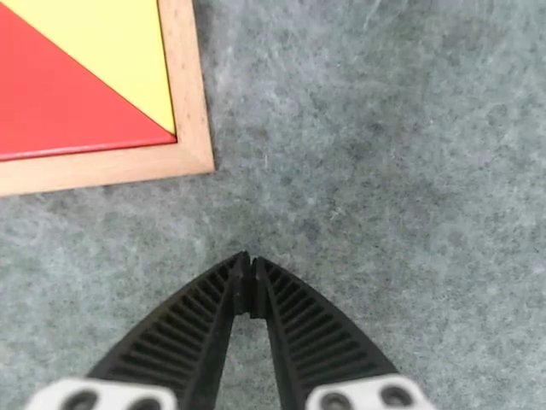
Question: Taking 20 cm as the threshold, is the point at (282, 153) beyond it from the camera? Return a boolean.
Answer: False

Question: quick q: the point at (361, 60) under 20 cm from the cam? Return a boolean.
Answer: True

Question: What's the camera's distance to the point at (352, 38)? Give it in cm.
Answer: 13.2

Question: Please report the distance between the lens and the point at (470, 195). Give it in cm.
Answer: 14.2

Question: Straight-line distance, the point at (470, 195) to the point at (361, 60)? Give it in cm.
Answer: 6.3

